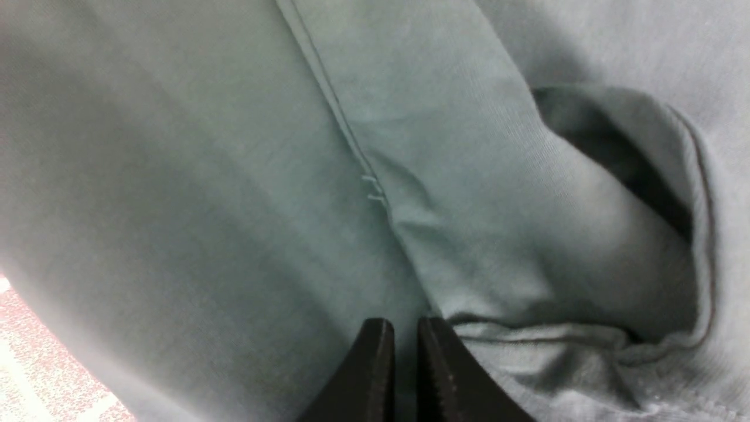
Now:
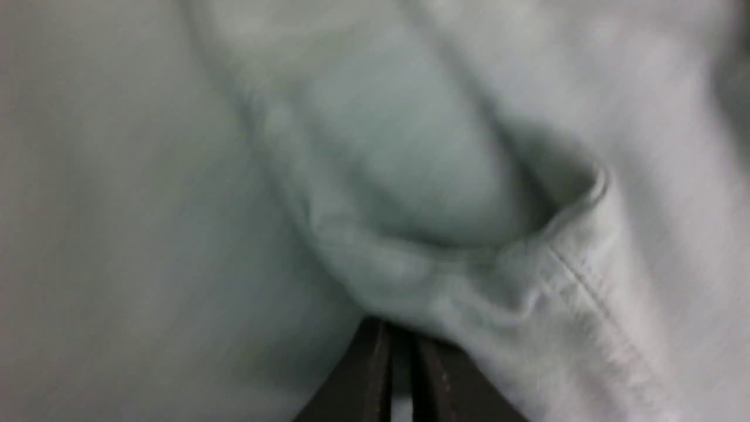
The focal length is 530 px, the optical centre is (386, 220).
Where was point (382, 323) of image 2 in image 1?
on the gripper
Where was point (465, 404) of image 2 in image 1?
on the gripper
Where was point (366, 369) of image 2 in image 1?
on the gripper
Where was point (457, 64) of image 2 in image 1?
out of view
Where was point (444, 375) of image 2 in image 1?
on the gripper
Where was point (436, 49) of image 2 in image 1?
out of view
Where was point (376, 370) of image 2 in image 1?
on the gripper
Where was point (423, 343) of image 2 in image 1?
on the gripper
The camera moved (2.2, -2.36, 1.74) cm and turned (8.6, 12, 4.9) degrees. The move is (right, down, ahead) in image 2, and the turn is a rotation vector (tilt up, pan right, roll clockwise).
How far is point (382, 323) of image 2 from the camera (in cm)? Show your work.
Match in image 1: it moves with the camera, so can't triangulate
Depth ≈ 11.1 cm
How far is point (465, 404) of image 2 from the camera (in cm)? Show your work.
Match in image 1: it moves with the camera, so can't triangulate
Depth ≈ 8.0 cm
